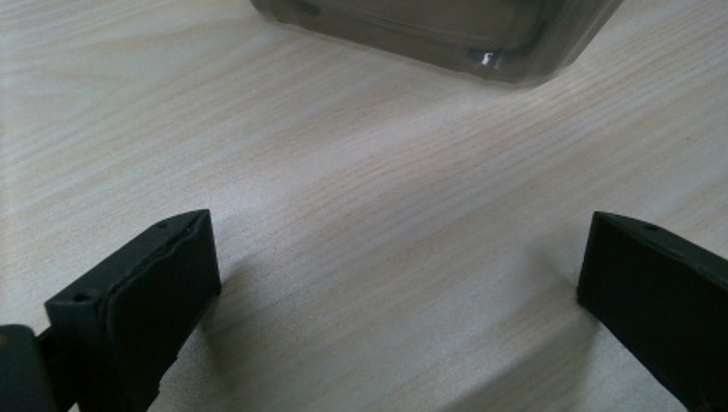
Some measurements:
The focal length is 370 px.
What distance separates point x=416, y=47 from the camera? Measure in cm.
13.8 centimetres.
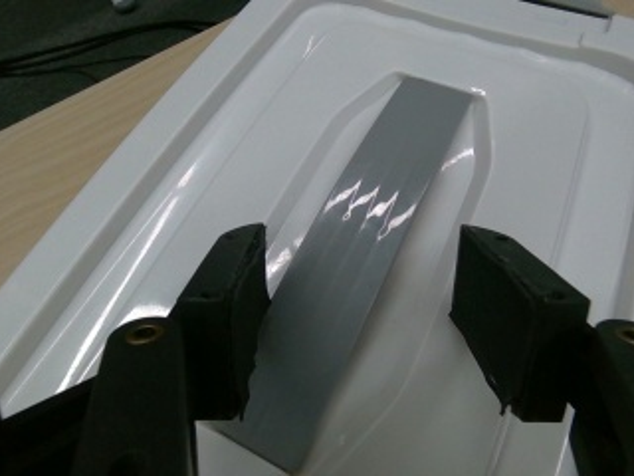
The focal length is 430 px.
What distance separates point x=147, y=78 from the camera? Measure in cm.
35.6 centimetres.
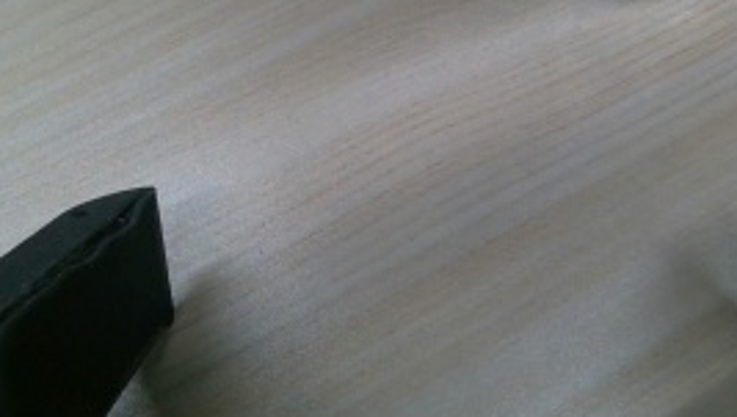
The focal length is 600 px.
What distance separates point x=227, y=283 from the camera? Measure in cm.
10.8 centimetres.
